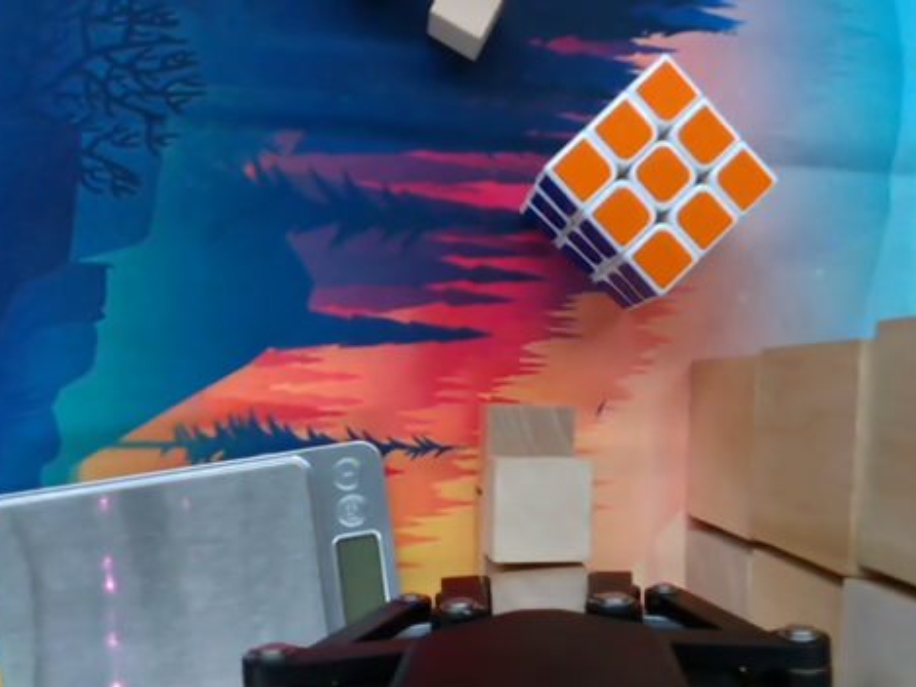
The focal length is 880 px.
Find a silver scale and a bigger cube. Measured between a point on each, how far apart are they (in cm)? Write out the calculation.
Silver scale: pixel (172, 566), depth: about 28.8 cm
Bigger cube: pixel (655, 182), depth: about 27.8 cm
Difference in the image plane: about 19.9 cm
Depth difference = 28.8 - 27.8 = 1.0 cm
Distance = sqrt(difference in the image plane^2 + depth difference^2) = sqrt(19.9^2 + 1.0^2) = 19.9 cm
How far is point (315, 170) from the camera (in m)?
0.31
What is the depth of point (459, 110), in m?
0.32
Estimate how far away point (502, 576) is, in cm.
29.0
